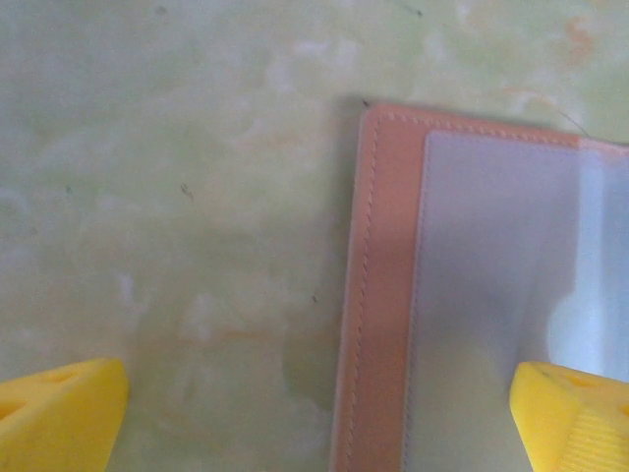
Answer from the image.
Question: Please tell me the depth of the spot at pixel [74, 387] as seen from the camera.
a: 2.9 inches
b: 1.5 inches
Answer: a

Question: Depth estimate for the spot at pixel [439, 334], please.
a: 1.0 inches
b: 2.6 inches
c: 4.1 inches
d: 1.6 inches
Answer: c

Question: what is distance of the spot at pixel [218, 246] to the camera
a: 8.2 inches
b: 3.9 inches
c: 36.6 inches
d: 17.4 inches
Answer: b

Question: Give me the direct distance from the spot at pixel [114, 419] to the spot at pixel [300, 372].
a: 2.5 inches
b: 1.8 inches
Answer: b

Question: I'd like to know the distance between the spot at pixel [439, 334] and the spot at pixel [79, 205].
a: 1.7 inches
b: 2.6 inches
c: 3.9 inches
d: 1.2 inches
Answer: c

Question: Please report the distance between the lens and the spot at pixel [121, 319].
a: 1.7 inches
b: 3.8 inches
c: 8.3 inches
Answer: b

Question: What's the camera's distance to the spot at pixel [300, 372]?
a: 3.9 inches
b: 2.2 inches
Answer: a

